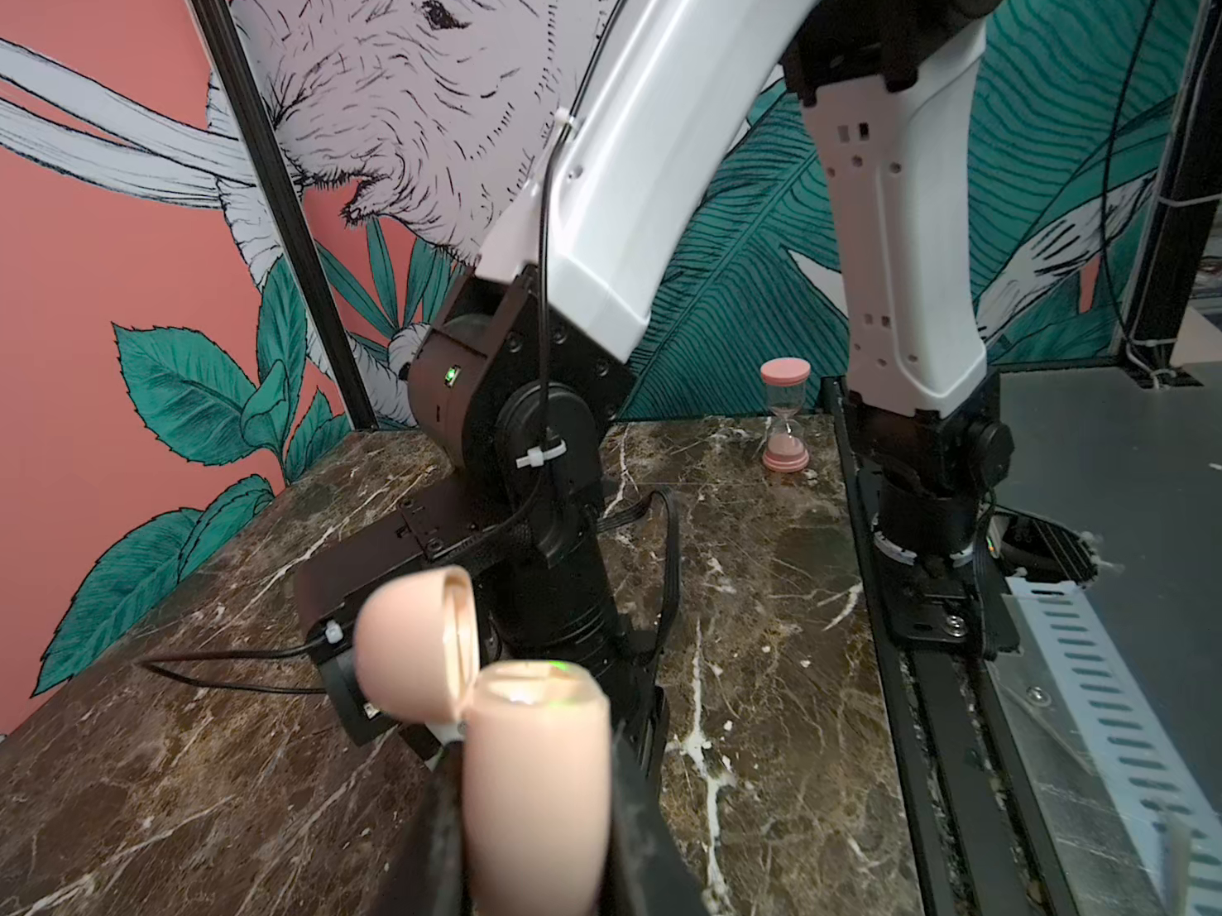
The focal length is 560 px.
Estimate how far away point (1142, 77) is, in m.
0.501
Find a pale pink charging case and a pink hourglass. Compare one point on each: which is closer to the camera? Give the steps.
Pale pink charging case: pixel (535, 708), depth ≈ 7.1 cm
Pink hourglass: pixel (783, 374), depth ≈ 53.3 cm
Comparison: 7.1 < 53.3
Answer: pale pink charging case
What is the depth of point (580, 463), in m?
0.199
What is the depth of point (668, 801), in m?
0.334
